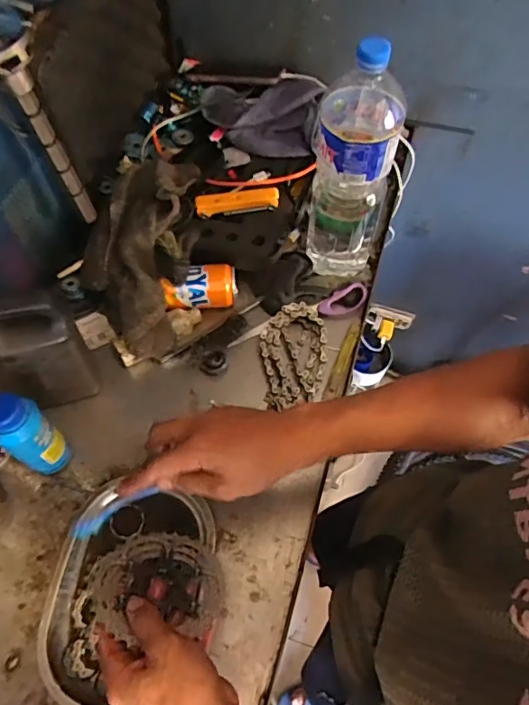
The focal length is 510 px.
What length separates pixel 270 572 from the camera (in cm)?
54.2

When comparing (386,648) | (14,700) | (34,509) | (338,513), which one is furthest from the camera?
(338,513)

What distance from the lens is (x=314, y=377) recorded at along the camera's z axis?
639 millimetres

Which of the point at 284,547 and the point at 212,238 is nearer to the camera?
the point at 284,547

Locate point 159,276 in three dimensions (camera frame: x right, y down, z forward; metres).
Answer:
(-0.133, -0.096, 0.642)

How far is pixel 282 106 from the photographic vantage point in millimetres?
758

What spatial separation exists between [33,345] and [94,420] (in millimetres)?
172

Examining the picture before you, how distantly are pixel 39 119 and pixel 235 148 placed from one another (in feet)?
1.002

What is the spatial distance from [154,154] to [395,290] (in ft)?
2.289

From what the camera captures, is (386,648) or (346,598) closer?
(386,648)

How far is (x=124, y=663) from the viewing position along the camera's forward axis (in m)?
0.410

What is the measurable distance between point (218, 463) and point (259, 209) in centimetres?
38.7

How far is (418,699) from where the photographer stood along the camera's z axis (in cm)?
32.5

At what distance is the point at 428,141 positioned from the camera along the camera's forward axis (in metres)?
0.872

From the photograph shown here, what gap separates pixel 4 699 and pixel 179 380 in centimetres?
36.9

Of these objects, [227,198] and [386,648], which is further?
[227,198]

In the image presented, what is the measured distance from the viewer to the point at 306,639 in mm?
1262

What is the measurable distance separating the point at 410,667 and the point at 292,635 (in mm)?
1038

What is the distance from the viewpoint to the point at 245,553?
0.551m

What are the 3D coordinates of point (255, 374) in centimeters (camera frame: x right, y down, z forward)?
(-1.1, 2.9, 66.8)

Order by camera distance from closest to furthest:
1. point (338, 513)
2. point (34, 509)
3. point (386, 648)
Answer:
point (386, 648) < point (34, 509) < point (338, 513)

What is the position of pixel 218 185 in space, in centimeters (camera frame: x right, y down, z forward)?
(-6.4, -23.5, 71.3)

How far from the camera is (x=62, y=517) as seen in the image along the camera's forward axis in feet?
1.861
